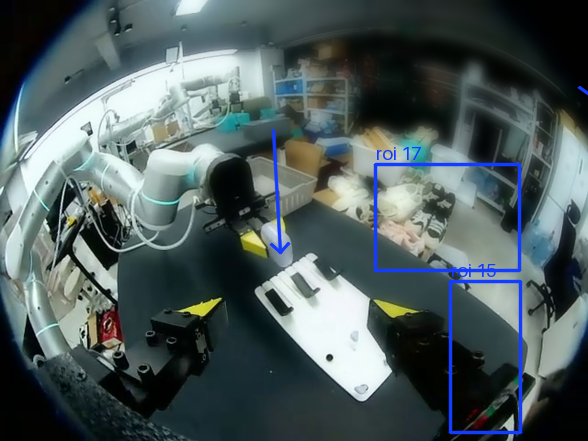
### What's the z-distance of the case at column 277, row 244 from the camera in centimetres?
Approx. 21.8 centimeters.

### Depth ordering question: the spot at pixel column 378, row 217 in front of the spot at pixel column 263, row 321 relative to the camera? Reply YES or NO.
NO.

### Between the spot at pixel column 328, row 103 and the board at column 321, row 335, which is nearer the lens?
The board at column 321, row 335.

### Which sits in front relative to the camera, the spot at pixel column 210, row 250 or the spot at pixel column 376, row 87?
The spot at pixel column 210, row 250.

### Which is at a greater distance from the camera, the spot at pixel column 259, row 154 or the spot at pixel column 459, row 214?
The spot at pixel column 459, row 214.

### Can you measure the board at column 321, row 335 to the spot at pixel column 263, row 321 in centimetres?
Approx. 11.0 centimeters.

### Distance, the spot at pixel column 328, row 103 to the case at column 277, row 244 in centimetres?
Approx. 414.0 centimeters.

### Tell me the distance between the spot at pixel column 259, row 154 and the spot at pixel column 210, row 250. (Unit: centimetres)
Approx. 114.1 centimeters.

